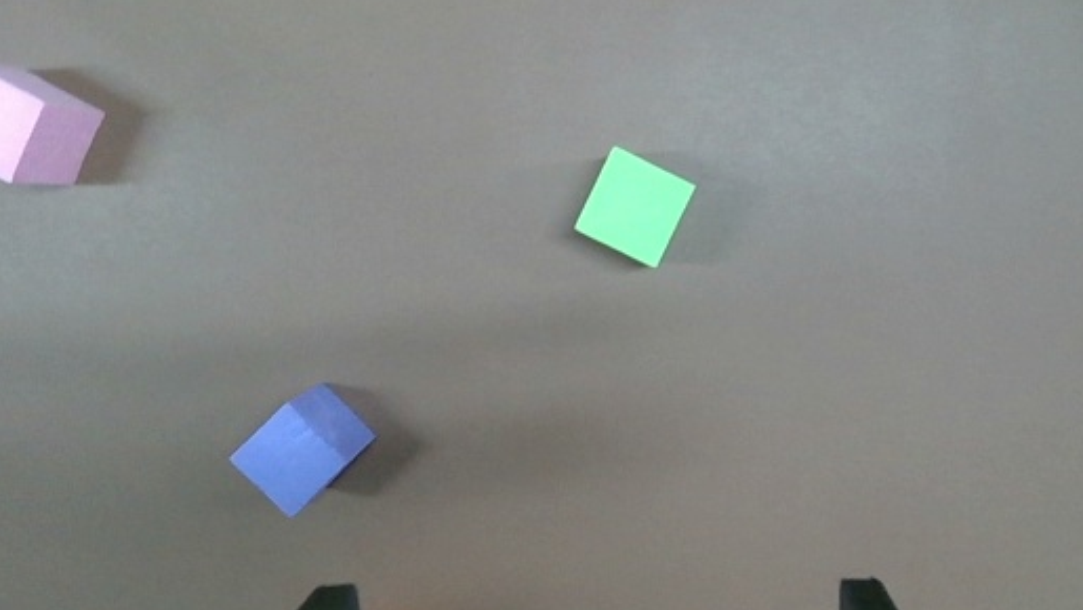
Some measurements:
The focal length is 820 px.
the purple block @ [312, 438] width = 7.7cm
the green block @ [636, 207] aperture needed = 6.0cm
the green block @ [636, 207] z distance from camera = 53.5cm
